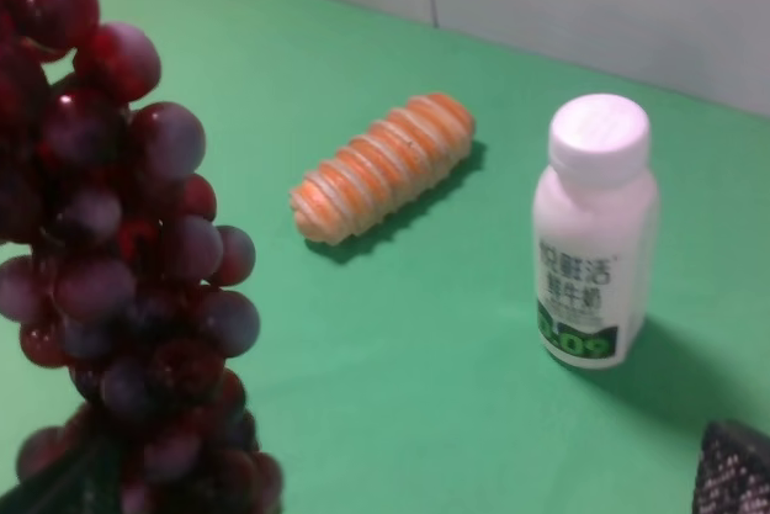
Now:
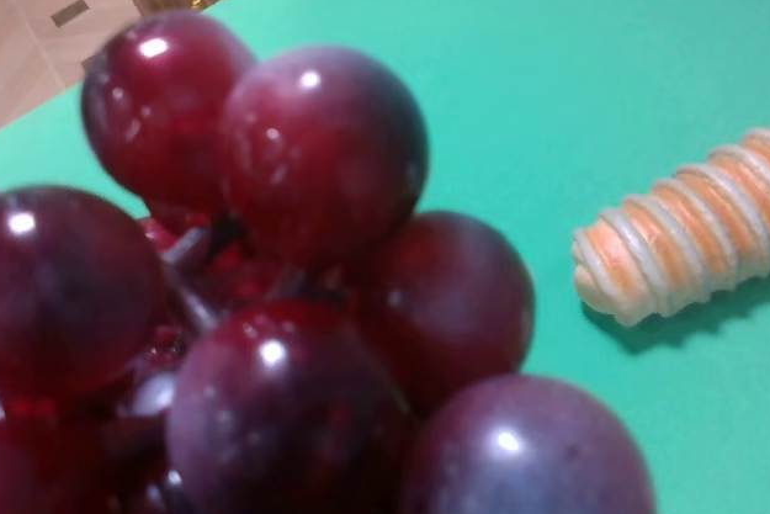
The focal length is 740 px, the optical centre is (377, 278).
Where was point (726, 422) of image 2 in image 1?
[401, 289]
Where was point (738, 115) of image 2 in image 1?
[391, 107]
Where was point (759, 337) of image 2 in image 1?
[415, 237]
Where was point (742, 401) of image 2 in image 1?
[409, 275]
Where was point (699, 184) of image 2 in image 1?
[361, 146]
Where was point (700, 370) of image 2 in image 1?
[383, 264]
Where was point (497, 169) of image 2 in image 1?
[234, 166]
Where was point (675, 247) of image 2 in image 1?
[352, 186]
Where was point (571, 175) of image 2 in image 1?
[287, 162]
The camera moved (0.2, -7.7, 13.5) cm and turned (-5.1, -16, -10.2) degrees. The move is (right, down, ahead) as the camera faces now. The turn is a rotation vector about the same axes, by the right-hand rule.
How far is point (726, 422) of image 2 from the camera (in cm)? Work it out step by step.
In image 1: (401, 289)
Lens distortion: small
Corrected for the turn = (401, 289) rotated by (5.1, 16, 10.2) degrees = (618, 245)
Parallax in y = 245 − 422 = -177 px
Pixels from centre = 245 − 278 = -33 px
Depth = (focal length × move down − pixels from centre × move ahead) / parallax = (740 × (-7.7) − (-33) × 13.5) / (-177) = (-5698 − (-445.5)) / (-177) = -5252.5 / (-177) = 29.7 cm
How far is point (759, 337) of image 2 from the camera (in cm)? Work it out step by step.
In image 1: (415, 237)
Lens distortion: small
Corrected for the turn = (415, 237) rotated by (5.1, 16, 10.2) degrees = (645, 193)
Parallax in y = 193 − 337 = -144 px
Pixels from centre = 193 − 278 = -85 px
Depth = (focal length × move down − pixels from centre × move ahead) / parallax = (740 × (-7.7) − (-85) × 13.5) / (-144) = (-5698 − (-1147.5)) / (-144) = -4550.5 / (-144) = 31.6 cm
